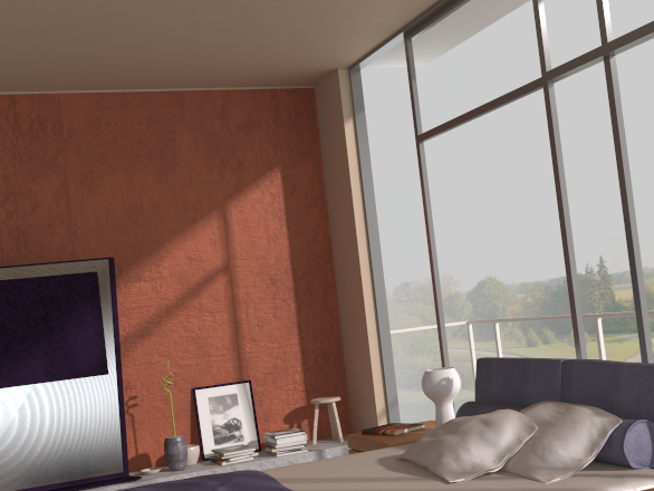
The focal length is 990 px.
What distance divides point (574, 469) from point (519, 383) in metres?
1.11

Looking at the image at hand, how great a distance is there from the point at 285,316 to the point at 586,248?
1682 cm

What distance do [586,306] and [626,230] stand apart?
764 inches

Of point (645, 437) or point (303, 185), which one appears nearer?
point (645, 437)

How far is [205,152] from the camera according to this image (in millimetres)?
7901

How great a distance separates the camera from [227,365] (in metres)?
7.80

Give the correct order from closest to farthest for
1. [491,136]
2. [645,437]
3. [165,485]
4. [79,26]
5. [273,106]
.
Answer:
[645,437], [165,485], [79,26], [273,106], [491,136]

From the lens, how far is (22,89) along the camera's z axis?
7.43m

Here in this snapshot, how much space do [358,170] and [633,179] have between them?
17.0 metres

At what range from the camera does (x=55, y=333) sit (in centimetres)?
699

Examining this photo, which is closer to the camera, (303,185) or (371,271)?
(371,271)

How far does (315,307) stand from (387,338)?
2.51 ft

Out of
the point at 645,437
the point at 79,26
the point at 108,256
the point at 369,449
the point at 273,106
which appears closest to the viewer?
the point at 645,437

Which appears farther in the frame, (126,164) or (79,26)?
(126,164)

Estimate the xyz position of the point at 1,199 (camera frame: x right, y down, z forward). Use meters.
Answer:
(-2.36, -0.34, 7.37)

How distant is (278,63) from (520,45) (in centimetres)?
1787

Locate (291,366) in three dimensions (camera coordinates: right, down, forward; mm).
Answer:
(-279, 971, 7967)

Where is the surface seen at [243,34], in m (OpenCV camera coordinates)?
(-0.54, -1.38, 6.53)

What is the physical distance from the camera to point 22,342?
6.92 m

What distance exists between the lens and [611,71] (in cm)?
470

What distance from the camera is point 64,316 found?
7.03 metres

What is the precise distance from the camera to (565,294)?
23623 millimetres

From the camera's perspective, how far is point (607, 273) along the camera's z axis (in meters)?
23.3
